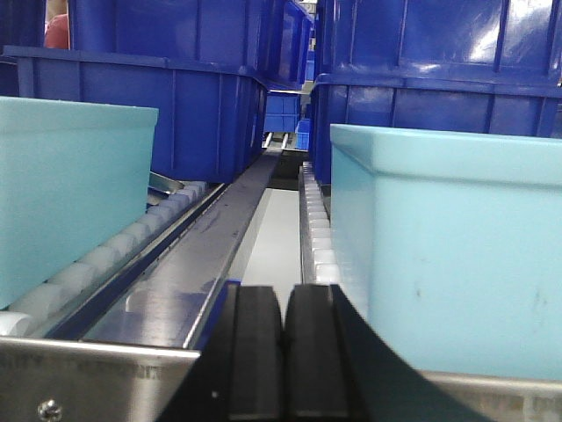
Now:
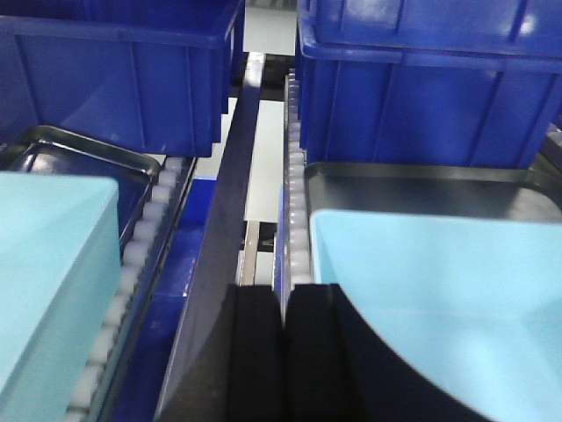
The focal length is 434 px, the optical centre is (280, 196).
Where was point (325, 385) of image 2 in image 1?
on the gripper
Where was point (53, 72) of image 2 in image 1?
[103, 98]
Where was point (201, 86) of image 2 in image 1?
[230, 110]
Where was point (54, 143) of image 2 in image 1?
hidden
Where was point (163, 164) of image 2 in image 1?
[187, 186]
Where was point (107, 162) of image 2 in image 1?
hidden
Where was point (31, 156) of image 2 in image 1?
hidden
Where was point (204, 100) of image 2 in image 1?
[231, 123]
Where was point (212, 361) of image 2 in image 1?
on the gripper
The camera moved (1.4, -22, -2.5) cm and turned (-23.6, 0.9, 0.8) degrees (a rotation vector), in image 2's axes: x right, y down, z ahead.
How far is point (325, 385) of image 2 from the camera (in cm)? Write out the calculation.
Same point in image 1: it moves with the camera, so can't triangulate
Depth by eye ≈ 7.5 cm
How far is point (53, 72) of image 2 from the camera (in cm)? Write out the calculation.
Same point in image 1: (103, 98)
Lens distortion: small
Without the rotation = (103, 98) rotated by (23.6, -0.9, -0.8) degrees = (54, -121)
Disparity in y = -121 - 72 = -193 px
Pixels from centre = -121 - 196 = -317 px
Depth = (focal length · move down - pixels from centre · move ahead) / disparity = (434 · (-22) - (-317) · (-2.5)) / (-193) = (-9548 - 792.5) / (-193) = -10340.5 / (-193) = 53.6 cm
